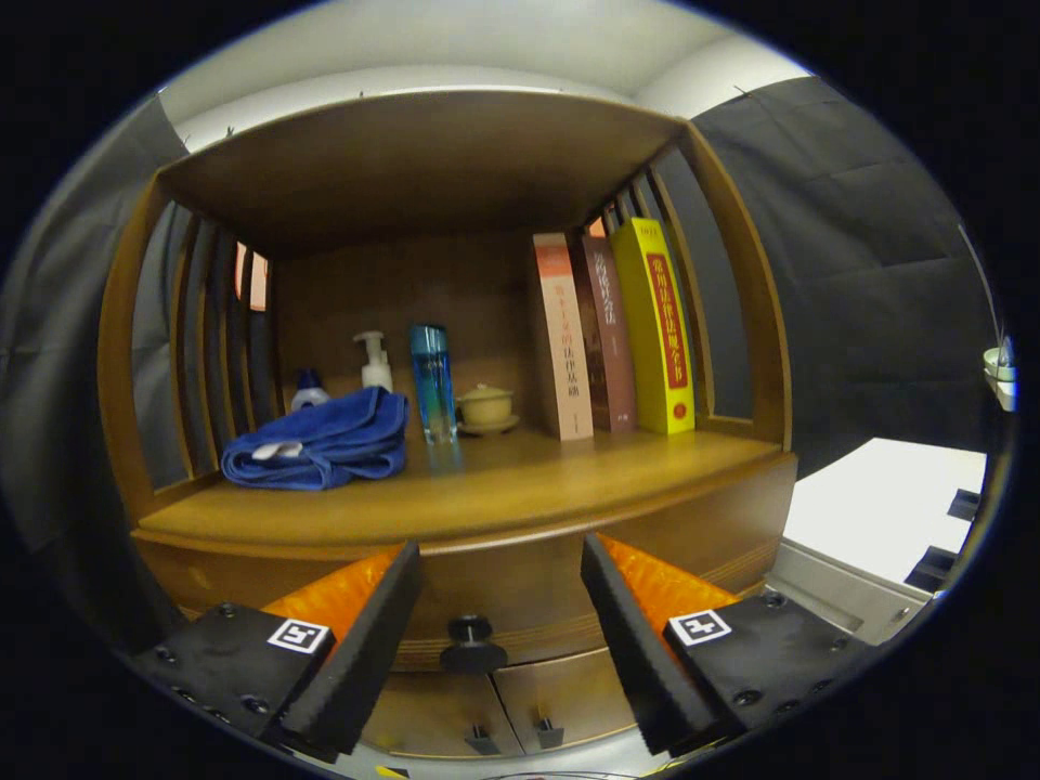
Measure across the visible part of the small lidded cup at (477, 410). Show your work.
True span ≈ 7.3 cm
Edge pixels: (458, 413), (511, 405)
Span in the image = √((511 − 458)² + (413 − 405)²) = 54 px
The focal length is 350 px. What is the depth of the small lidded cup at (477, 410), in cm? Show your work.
Depth = focal length × true span ÷ span in the image = 350 × 7.3 ÷ 54 = 47.3 cm
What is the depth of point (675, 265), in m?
0.329
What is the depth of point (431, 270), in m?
0.521
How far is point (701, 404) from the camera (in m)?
0.333
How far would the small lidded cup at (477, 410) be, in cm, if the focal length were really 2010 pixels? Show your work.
Depth = focal length × true span ÷ span in the image = 2010 × 7.3 ÷ 54 = 271.7 cm
